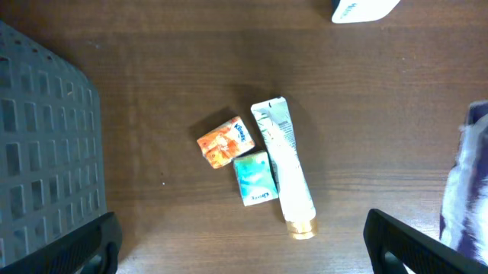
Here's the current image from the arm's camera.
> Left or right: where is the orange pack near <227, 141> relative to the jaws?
left
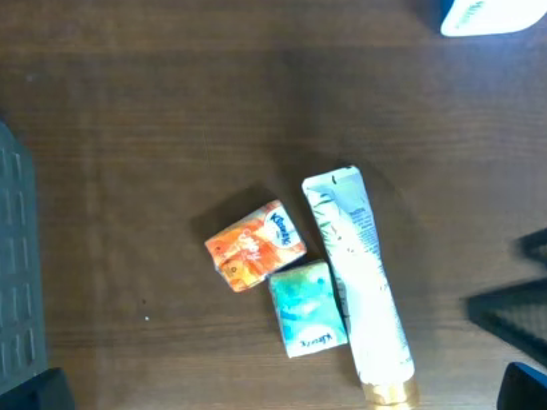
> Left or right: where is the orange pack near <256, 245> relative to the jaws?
left
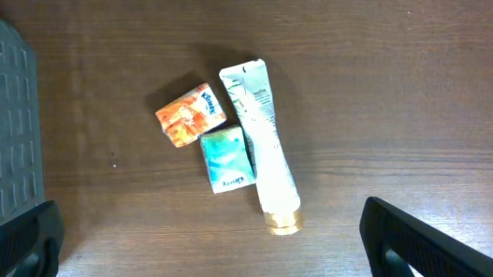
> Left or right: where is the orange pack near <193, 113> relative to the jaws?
left
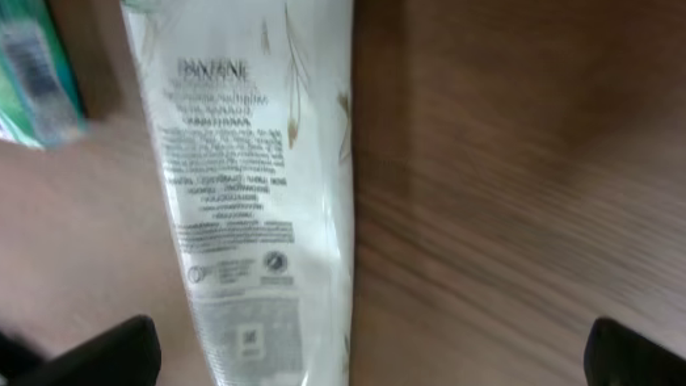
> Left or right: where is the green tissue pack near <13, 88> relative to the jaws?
left
